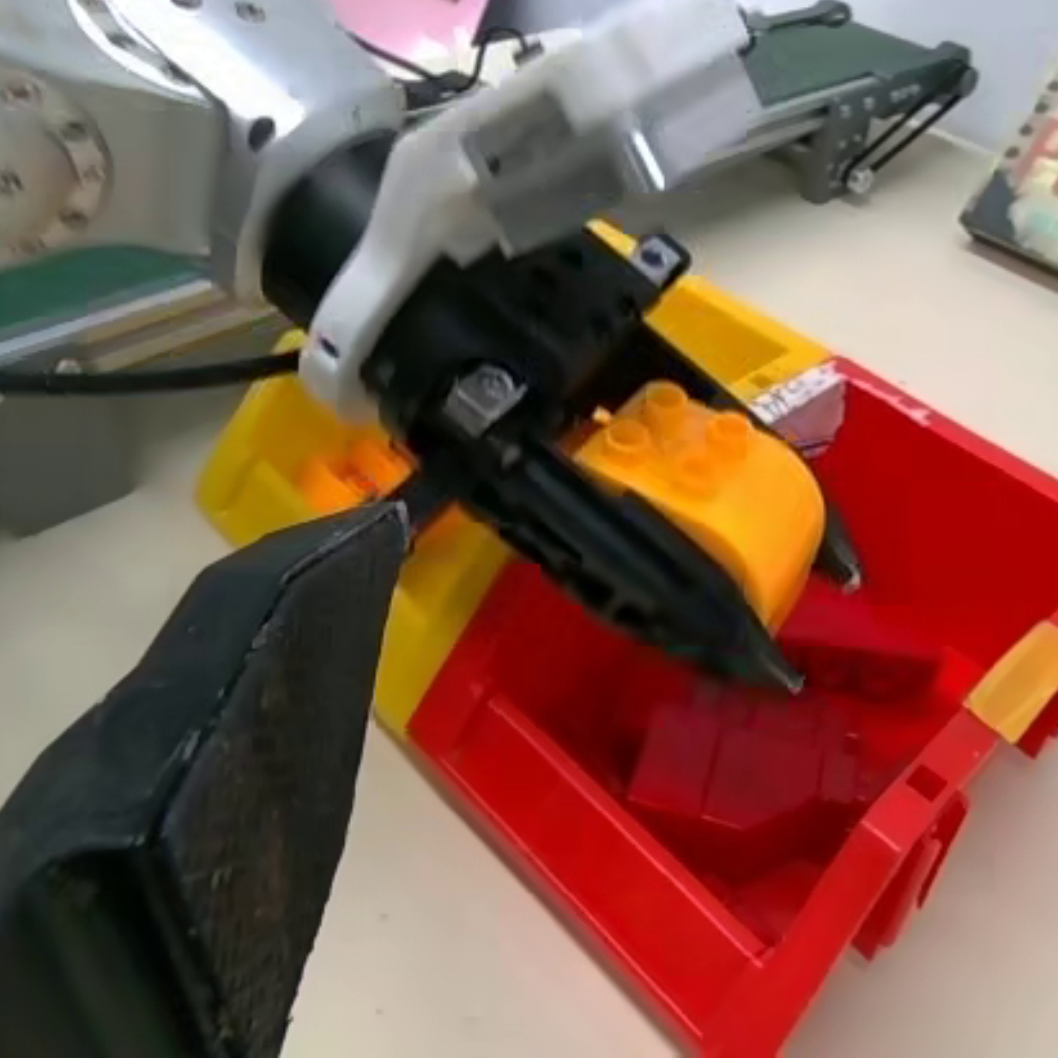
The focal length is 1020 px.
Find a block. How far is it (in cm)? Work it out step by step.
Pixel: (701, 498)
Edge pixels: (623, 404), (811, 564)
Size in pixels = √((811 - 623)² + (564 - 404)²) = 247 px
Real size ≈ 5.0 cm
Depth = focal length × real size / size in pixels = 1020 × 5.0 / 247 = 20.6 cm
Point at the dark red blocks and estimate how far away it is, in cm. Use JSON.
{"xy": [758, 763], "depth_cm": 25.6}
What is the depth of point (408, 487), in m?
0.203
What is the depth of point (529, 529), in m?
0.192
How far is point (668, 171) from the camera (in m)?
0.154
